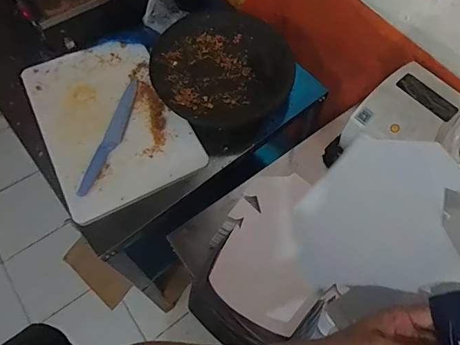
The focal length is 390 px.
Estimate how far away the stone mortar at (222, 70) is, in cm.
97.3
